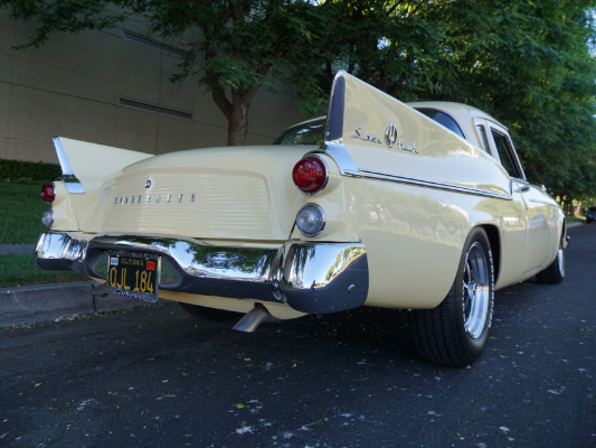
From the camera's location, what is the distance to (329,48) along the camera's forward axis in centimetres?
953

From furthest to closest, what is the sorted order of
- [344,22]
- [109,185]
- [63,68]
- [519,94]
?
1. [63,68]
2. [519,94]
3. [344,22]
4. [109,185]

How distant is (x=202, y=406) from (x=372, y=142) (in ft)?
4.86

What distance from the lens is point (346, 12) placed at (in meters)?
8.87

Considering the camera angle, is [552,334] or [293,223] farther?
[552,334]

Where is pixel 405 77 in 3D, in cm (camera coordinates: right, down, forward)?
(230, -312, 1007)

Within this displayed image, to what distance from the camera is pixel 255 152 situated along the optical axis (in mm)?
2399

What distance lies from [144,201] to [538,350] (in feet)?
8.95

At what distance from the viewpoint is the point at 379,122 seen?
2.28 m

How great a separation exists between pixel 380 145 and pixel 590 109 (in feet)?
51.9

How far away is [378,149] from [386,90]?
9.46 metres

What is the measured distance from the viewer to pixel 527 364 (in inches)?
114

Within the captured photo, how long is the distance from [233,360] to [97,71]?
1471 centimetres

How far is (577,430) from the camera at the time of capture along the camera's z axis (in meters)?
2.03

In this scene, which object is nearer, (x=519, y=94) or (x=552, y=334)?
(x=552, y=334)

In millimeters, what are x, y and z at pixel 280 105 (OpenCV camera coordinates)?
(-770, -5071, 20199)

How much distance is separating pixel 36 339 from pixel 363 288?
2.44 meters

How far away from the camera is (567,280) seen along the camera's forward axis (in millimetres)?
6268

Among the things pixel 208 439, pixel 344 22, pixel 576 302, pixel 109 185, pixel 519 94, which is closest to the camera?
pixel 208 439

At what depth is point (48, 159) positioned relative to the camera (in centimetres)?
1433

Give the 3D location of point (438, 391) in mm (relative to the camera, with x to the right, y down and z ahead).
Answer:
(733, 870, 2450)

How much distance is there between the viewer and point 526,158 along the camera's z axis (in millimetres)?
17488
